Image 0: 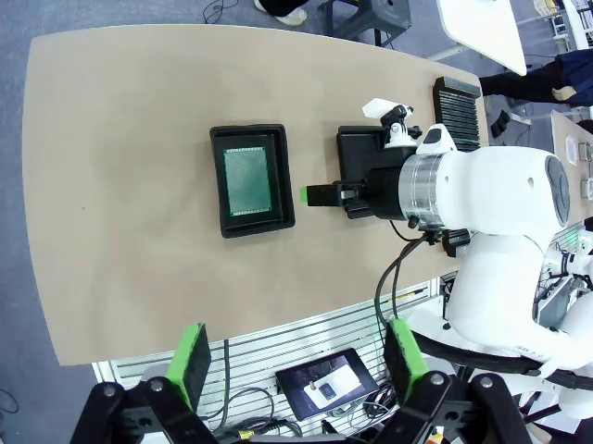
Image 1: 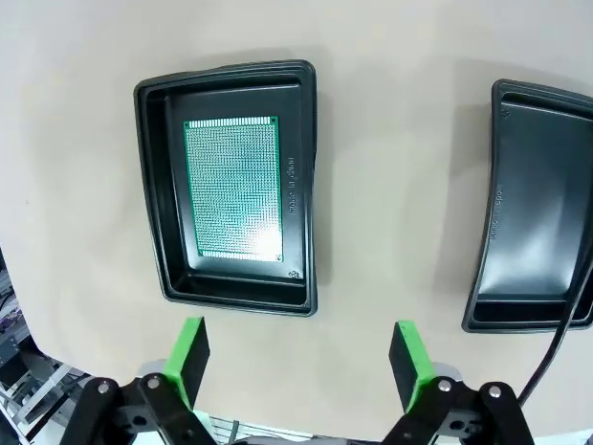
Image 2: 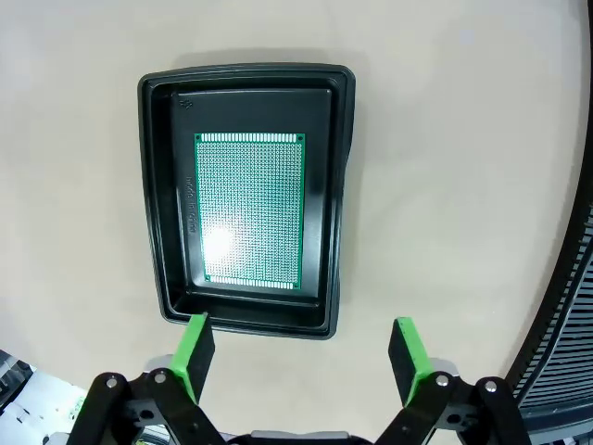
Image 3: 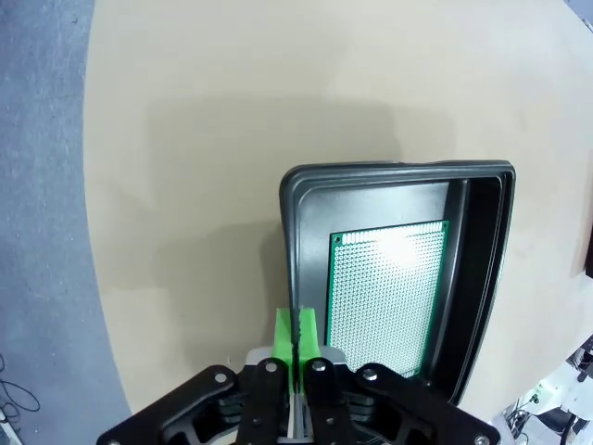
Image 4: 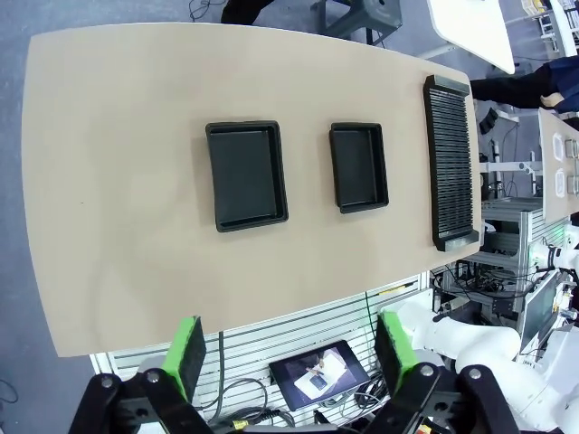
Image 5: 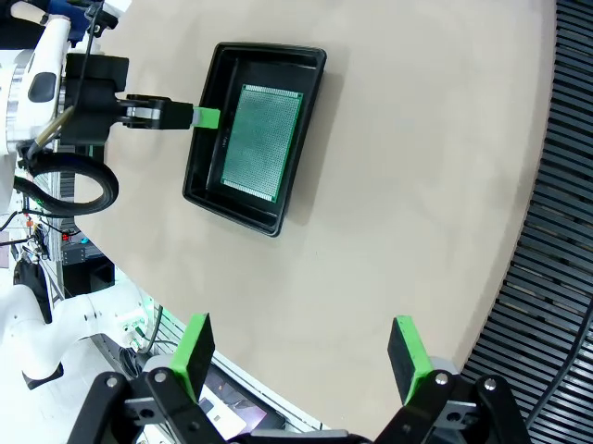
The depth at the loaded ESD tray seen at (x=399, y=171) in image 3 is 4.7 inches.
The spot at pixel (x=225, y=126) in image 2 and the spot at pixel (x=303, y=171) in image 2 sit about 2.5 inches from each other.
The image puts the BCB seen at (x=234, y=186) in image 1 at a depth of 10.8 inches.
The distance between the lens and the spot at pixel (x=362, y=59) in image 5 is 11.1 inches.
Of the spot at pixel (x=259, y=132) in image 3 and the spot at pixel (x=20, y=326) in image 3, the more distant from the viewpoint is the spot at pixel (x=20, y=326) in image 3.
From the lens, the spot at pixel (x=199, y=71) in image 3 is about 5.8 inches away.
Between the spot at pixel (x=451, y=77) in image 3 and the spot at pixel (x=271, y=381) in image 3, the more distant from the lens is the spot at pixel (x=451, y=77) in image 3.
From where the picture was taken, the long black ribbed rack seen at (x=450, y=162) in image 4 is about 32.8 inches away.
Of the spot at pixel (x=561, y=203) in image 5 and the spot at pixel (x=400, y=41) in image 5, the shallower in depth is the spot at pixel (x=561, y=203) in image 5.
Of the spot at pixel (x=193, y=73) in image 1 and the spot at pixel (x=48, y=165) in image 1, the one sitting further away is the spot at pixel (x=48, y=165) in image 1.
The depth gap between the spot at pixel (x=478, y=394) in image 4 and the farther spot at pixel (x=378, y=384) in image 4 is 34.8 inches.
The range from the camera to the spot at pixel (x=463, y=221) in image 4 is 34.6 inches.
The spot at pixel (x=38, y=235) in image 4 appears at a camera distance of 17.3 inches.
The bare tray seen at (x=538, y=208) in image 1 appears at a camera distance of 9.0 inches.
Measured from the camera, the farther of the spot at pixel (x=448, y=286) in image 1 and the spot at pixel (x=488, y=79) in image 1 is the spot at pixel (x=448, y=286) in image 1.
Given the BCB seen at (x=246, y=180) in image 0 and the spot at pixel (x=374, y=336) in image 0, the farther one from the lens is the spot at pixel (x=374, y=336) in image 0.
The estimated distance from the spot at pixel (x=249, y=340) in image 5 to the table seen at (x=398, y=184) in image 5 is 10.8 inches.
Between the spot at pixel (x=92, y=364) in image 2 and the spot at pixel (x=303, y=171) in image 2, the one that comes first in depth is the spot at pixel (x=303, y=171) in image 2.
